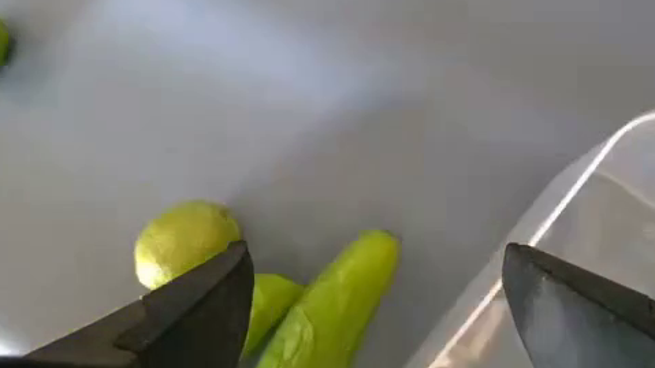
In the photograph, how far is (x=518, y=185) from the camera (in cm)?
23.8

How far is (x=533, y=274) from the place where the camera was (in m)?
0.089

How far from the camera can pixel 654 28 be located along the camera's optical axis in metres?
0.233

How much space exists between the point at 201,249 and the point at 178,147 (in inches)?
3.24

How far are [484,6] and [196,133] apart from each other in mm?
188

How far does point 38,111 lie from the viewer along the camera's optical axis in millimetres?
303

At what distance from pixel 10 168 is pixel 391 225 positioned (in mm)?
258

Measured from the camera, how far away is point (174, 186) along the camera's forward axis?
27.7cm

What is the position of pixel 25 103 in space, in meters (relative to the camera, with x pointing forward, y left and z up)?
(0.306, 0.206, 0.055)

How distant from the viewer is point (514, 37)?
24.7 cm

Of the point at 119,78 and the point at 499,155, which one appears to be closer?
the point at 499,155

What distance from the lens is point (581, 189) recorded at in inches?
9.10

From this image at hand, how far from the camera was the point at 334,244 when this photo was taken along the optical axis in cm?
25.4

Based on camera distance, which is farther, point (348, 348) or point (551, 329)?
point (348, 348)

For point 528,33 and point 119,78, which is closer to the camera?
point 528,33

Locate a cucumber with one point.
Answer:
[320,324]

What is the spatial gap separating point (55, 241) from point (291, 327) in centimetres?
17.7

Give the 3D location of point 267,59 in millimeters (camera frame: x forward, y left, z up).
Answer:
(274, 37, 77)
